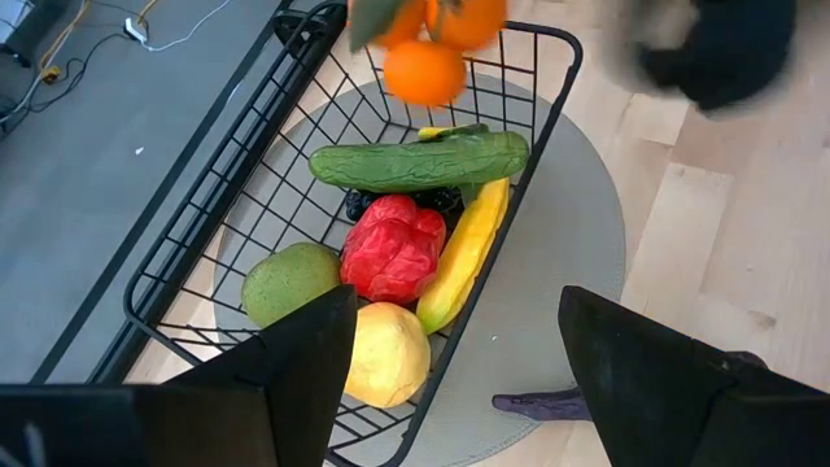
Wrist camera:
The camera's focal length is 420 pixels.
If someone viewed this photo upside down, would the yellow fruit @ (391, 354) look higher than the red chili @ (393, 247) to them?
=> yes
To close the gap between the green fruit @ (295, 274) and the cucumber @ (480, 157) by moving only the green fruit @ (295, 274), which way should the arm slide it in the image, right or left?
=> right
